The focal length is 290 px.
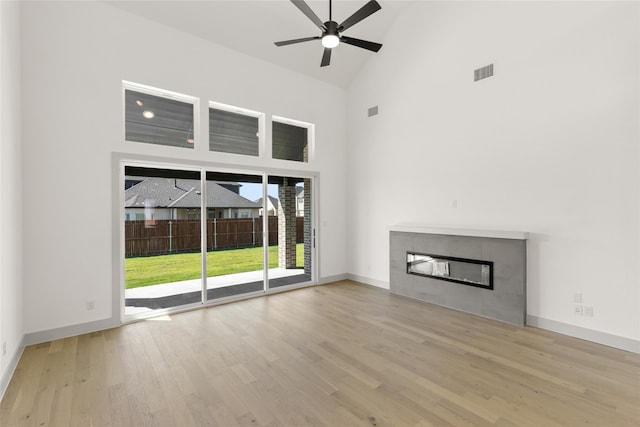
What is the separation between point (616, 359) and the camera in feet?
9.92

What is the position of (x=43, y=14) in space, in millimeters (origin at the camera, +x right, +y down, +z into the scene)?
(-3338, -2402, 3529)

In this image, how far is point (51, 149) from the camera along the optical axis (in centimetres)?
358

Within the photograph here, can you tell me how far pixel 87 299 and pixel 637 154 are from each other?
670 cm

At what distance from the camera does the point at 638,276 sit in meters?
3.17

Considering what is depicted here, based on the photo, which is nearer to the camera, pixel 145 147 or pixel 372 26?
pixel 145 147

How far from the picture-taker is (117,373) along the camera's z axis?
2.80 metres

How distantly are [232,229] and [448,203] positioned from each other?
147 inches

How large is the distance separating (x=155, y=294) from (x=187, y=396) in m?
2.89

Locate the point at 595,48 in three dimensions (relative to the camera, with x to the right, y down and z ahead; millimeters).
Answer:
(3232, -1936, 3430)

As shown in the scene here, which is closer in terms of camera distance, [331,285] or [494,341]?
[494,341]

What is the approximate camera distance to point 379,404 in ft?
7.58

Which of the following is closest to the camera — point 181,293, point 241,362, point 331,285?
point 241,362

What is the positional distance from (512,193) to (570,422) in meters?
2.83

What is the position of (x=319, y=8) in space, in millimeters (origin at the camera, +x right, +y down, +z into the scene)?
(-8, -3399, 4848)

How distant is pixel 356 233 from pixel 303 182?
5.36ft

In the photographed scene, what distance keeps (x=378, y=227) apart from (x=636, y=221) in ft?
11.9

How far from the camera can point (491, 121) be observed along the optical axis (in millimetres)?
4332

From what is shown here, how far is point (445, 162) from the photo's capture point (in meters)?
4.92

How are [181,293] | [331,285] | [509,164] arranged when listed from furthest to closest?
[331,285]
[181,293]
[509,164]

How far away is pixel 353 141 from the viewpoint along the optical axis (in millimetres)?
6566

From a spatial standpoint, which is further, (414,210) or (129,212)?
(414,210)

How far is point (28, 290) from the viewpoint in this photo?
11.3ft
